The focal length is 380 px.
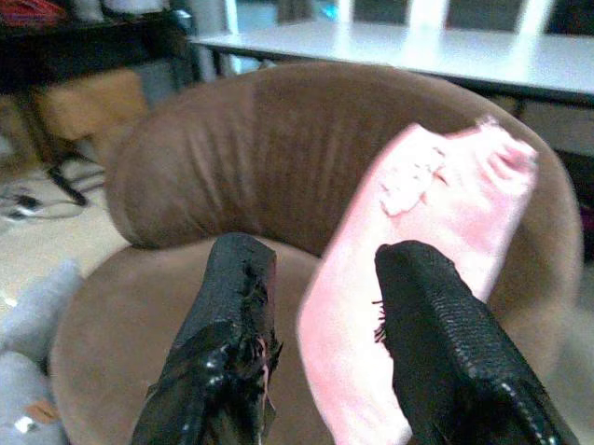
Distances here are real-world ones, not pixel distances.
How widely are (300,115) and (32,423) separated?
25.83 inches

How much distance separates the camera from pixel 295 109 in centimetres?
75.2

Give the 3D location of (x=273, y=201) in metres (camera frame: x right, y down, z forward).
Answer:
(-0.049, -0.045, 0.797)

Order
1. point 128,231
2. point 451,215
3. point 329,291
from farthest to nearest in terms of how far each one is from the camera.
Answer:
point 128,231, point 329,291, point 451,215

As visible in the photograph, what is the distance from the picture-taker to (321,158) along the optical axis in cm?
72.5

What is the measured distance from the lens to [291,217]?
78.8 cm

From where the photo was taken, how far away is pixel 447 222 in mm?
353

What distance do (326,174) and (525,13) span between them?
0.931m

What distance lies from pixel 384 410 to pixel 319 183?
0.444m

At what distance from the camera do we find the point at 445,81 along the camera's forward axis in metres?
0.667

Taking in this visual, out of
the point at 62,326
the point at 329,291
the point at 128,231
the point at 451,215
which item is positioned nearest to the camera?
the point at 451,215

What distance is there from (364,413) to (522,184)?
0.268 m

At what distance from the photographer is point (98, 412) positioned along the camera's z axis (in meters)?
0.507

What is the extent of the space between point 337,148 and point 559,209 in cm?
37.2

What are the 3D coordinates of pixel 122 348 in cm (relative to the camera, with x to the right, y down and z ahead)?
(-26.6, 19.2, 57.8)

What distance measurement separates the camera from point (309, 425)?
0.488 meters

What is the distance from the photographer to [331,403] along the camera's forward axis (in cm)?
42.1

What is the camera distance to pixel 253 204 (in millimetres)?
823

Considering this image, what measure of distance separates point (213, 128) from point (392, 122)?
363 mm

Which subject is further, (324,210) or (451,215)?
(324,210)

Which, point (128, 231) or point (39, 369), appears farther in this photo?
point (128, 231)

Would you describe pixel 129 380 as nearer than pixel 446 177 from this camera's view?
No

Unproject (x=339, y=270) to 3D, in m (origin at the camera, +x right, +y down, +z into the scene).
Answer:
(0.051, 0.057, 0.453)
